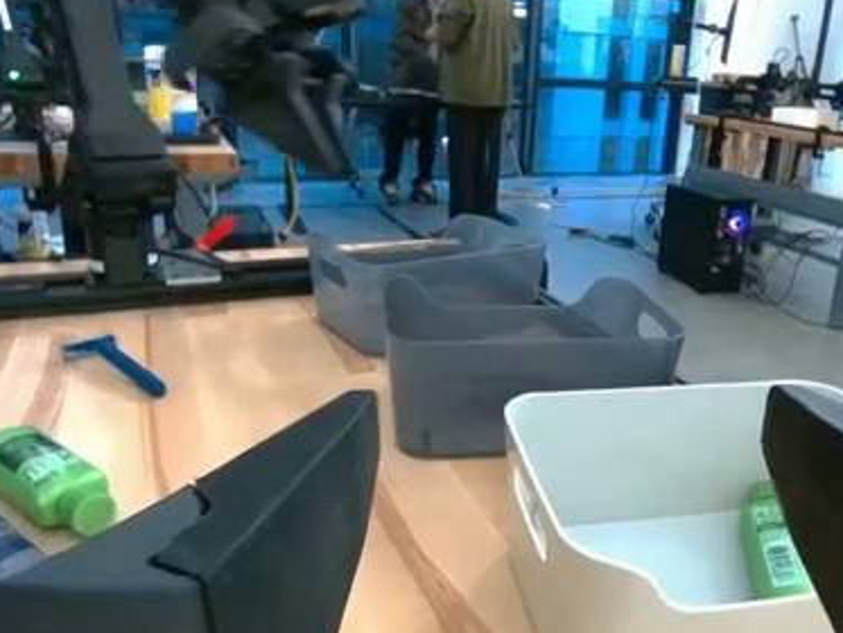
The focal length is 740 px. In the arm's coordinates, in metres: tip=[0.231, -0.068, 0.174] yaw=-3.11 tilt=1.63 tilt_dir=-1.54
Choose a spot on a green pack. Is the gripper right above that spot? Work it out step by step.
Green pack: at (769, 541)
Going straight down, the gripper lands: below the picture
Gap right in the picture ≈ 0.116 m
Gap up in the picture ≈ 0.207 m
Picture right, in the arm's axes = (cos(yaw), sin(yaw)) = (cos(-3.11), sin(-3.11)) = (-1.000, -0.032)
Picture up, in the arm's axes = (-sin(yaw), cos(yaw)) = (0.032, -1.000)
Move = gap right · picture right + gap up · picture up = 0.116 · (-1.000, -0.032) + 0.207 · (0.032, -1.000) = (-0.109, -0.211) m
New position = tip + move = (0.231, -0.068) + (-0.109, -0.211) = (0.122, -0.279) m
Distance to move = √((-0.109)² + (-0.211)²) = 0.237 m
Lined up (within 0.02 m)? 0.237 ≥ 0.02, so no
